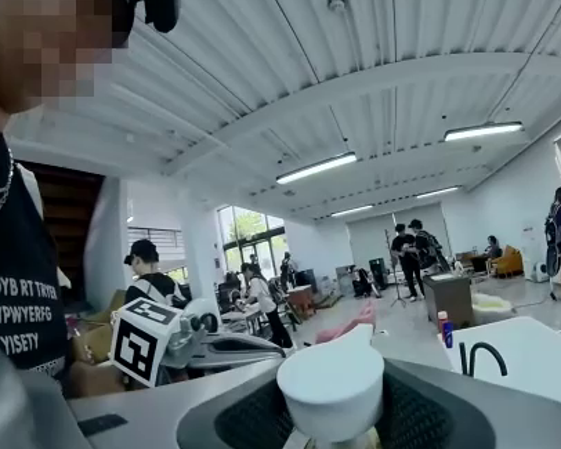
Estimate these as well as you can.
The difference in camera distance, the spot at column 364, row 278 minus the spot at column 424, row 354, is 3.3 m.
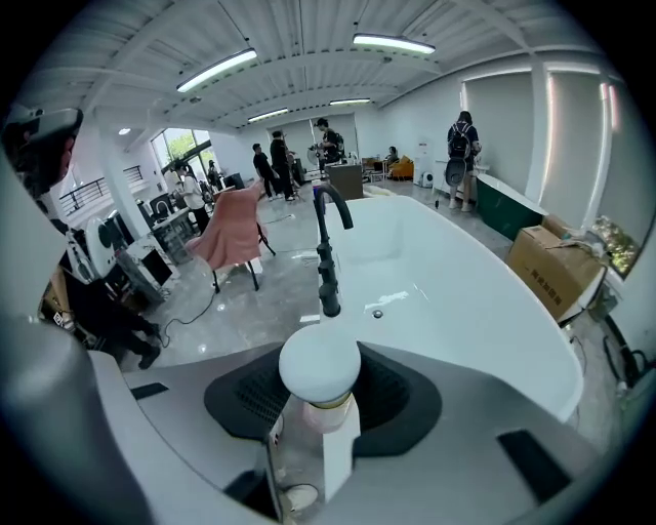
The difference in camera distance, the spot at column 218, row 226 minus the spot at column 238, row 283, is -0.5 m.
